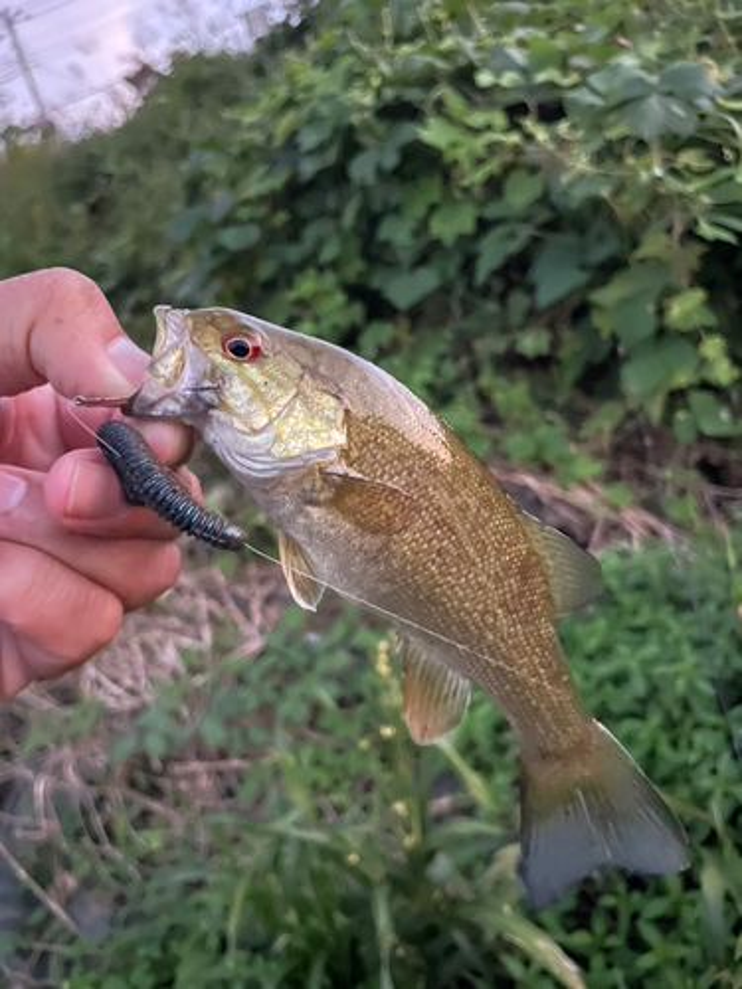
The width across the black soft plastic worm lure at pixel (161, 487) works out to 0.9 centimeters.
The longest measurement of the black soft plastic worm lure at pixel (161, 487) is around 4.0 centimeters.
